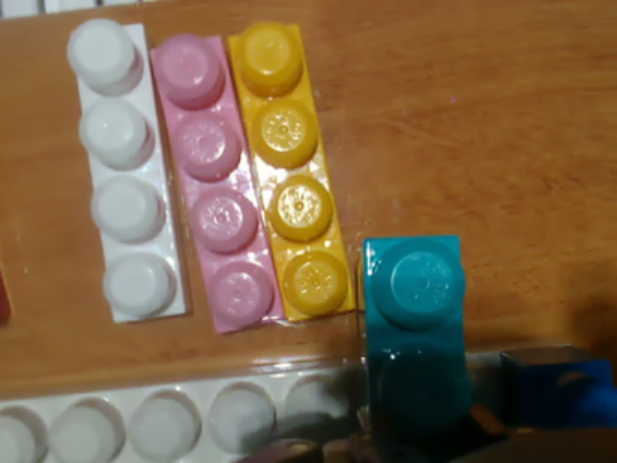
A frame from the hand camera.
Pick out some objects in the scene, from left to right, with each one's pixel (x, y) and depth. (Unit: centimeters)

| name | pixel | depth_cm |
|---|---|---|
| white toy block | [131, 206] | 27.2 |
| light pink toy block | [209, 146] | 27.3 |
| yellow toy block | [270, 72] | 27.4 |

